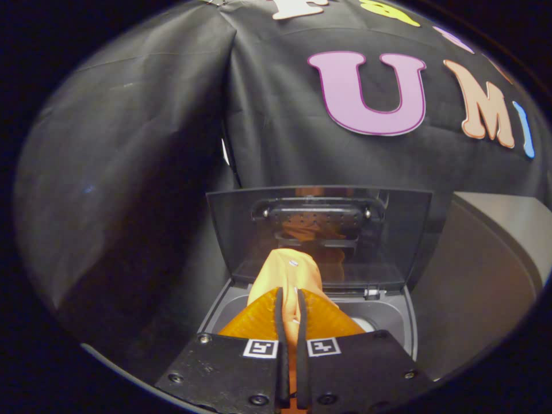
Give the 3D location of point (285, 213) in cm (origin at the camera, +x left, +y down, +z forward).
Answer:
(-1.3, 1.1, 26.6)

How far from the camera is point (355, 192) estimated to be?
9.18 inches

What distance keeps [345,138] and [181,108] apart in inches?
15.55

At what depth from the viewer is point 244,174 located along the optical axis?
1.665ft

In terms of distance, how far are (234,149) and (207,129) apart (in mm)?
108

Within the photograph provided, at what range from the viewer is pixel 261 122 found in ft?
1.502

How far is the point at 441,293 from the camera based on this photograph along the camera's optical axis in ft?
0.655

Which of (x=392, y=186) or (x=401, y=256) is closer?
(x=401, y=256)

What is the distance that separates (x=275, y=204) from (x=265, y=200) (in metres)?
0.015

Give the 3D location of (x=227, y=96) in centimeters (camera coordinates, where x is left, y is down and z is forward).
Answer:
(13.8, -34.0, 41.2)

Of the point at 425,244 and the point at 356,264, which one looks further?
the point at 425,244

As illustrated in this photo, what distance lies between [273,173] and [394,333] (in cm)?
52.3

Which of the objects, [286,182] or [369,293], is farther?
[286,182]

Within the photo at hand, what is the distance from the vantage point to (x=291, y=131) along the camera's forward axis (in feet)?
1.534

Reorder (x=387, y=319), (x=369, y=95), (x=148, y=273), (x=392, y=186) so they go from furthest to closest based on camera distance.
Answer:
(x=392, y=186)
(x=369, y=95)
(x=148, y=273)
(x=387, y=319)

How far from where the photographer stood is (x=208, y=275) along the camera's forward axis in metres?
0.390

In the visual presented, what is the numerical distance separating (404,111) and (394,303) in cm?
49.6

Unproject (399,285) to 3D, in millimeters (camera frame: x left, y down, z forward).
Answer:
(-220, 161, 256)

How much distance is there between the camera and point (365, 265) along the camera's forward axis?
0.272m

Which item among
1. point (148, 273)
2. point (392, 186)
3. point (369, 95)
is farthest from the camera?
point (392, 186)

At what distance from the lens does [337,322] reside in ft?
0.263

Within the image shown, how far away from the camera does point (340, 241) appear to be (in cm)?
26.6

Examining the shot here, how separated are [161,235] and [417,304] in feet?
1.851
